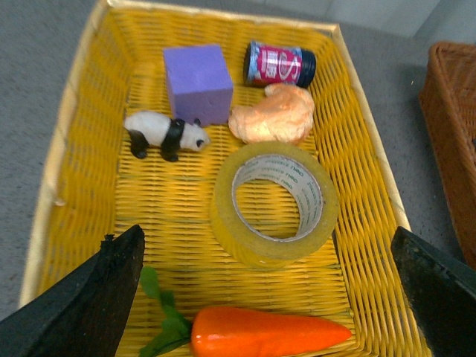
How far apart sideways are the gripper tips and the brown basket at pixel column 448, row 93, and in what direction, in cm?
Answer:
24.1 cm right.
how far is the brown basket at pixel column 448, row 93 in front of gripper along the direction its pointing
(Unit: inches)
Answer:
10.9 in.
